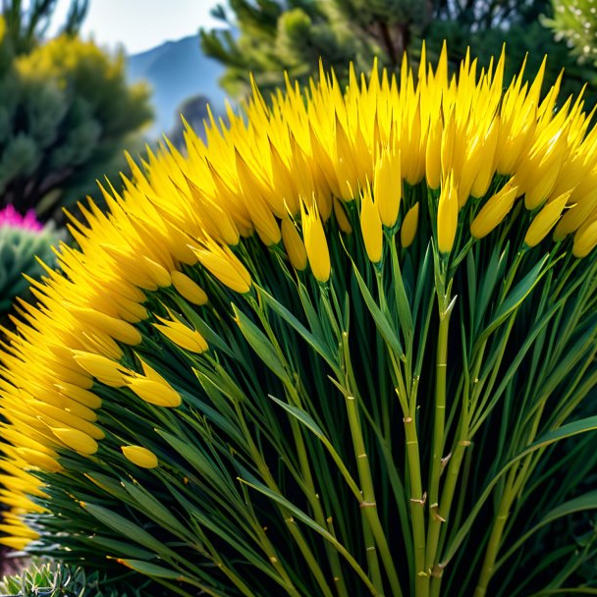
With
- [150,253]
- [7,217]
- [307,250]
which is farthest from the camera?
[7,217]

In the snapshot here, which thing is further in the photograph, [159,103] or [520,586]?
[159,103]

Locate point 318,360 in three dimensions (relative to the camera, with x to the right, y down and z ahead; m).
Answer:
(0.04, 0.13, 1.61)

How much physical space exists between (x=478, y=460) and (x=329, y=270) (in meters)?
0.57

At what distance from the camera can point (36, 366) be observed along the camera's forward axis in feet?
5.61

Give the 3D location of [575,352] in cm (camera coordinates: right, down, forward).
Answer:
(55, 11, 154)

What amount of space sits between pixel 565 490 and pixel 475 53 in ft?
21.5

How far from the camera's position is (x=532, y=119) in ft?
5.05

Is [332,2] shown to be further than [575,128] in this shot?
Yes

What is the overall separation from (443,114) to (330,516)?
82 cm

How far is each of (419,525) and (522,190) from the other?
70 centimetres

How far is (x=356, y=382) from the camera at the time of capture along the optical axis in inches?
66.4

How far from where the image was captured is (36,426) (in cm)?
166

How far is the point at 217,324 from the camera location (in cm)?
167

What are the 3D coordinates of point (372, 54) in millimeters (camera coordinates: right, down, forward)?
(991, -3260, 10313)

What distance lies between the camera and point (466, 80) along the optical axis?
1667 millimetres

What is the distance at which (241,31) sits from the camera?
1381 centimetres

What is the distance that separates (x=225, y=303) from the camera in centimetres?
168

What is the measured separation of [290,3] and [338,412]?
1184 cm

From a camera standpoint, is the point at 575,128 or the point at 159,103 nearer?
the point at 575,128

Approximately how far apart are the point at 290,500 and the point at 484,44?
22.0 feet

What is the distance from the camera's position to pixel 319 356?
5.32 ft

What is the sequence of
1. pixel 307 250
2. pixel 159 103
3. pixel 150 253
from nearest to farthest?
pixel 307 250 < pixel 150 253 < pixel 159 103
